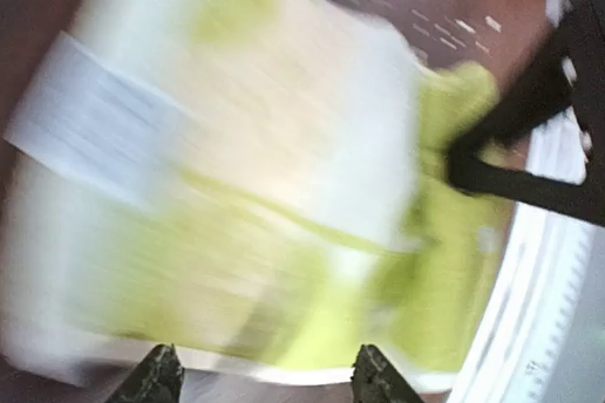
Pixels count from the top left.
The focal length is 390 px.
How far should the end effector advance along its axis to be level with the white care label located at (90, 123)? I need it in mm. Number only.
42

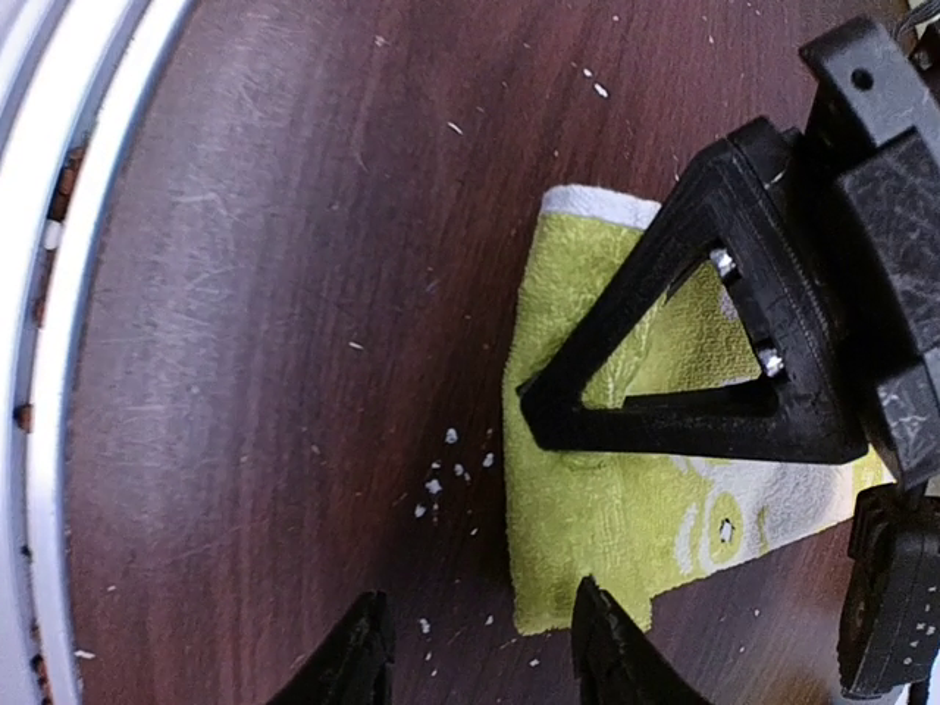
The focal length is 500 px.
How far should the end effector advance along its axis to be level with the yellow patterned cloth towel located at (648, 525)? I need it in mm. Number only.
41

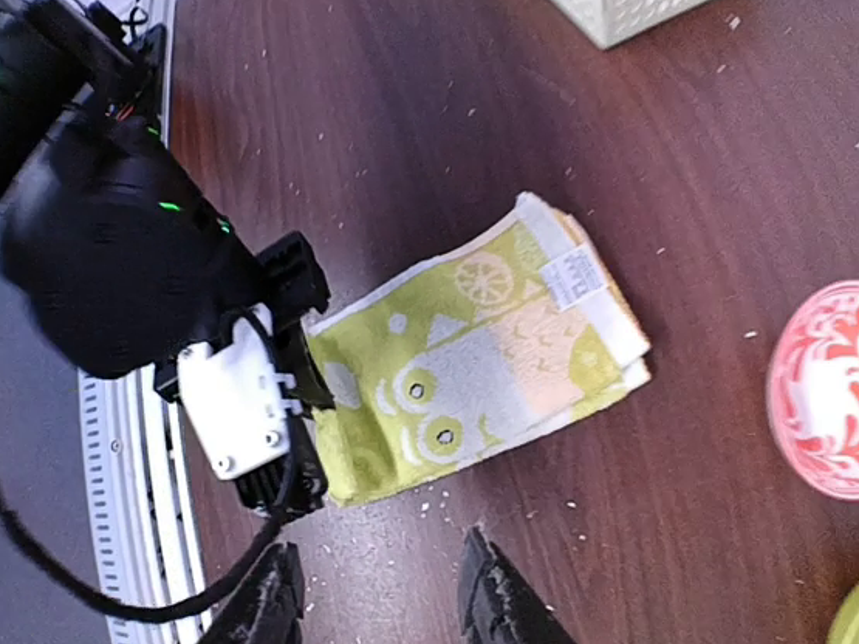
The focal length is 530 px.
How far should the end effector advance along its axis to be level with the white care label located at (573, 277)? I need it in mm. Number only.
213

